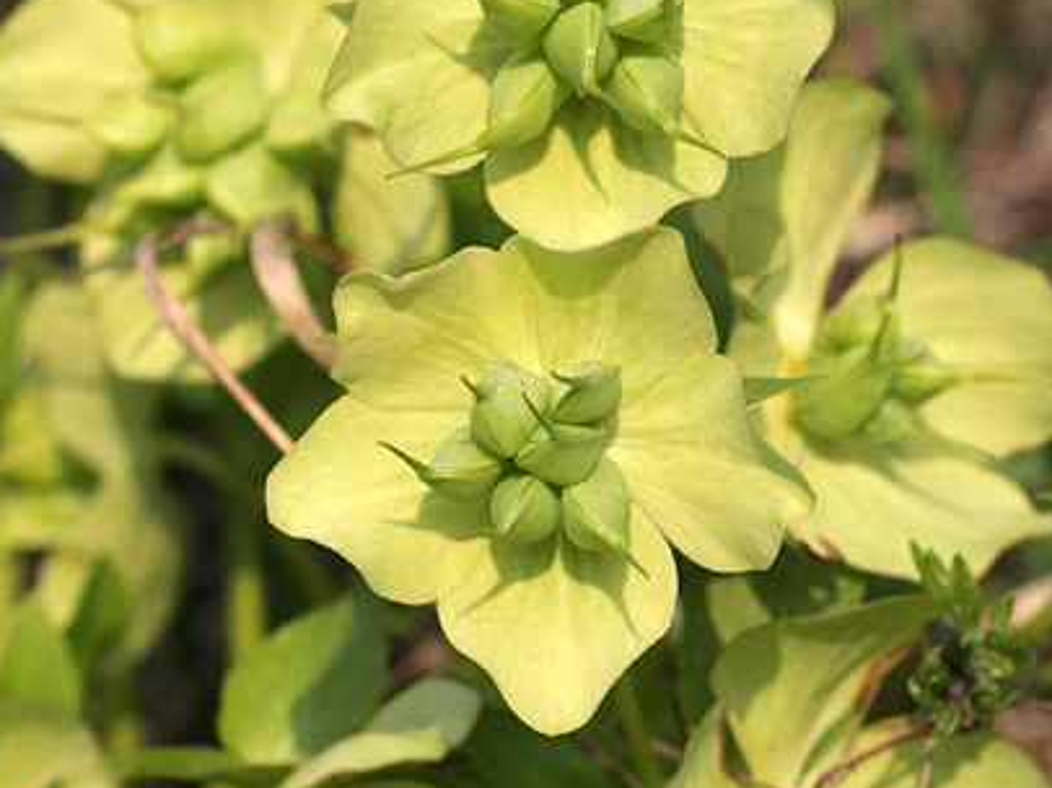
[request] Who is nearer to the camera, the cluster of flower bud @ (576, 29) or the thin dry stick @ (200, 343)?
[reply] the cluster of flower bud
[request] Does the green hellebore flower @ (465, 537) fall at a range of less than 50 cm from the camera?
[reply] yes
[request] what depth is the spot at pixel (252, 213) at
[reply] roughly 36.2 cm
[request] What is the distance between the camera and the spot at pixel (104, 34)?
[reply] roughly 38.7 cm
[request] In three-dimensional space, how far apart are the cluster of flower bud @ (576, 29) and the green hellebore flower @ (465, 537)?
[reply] roughly 5.0 cm
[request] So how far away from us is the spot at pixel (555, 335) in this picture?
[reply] roughly 31.6 cm
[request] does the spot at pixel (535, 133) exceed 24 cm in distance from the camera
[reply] yes
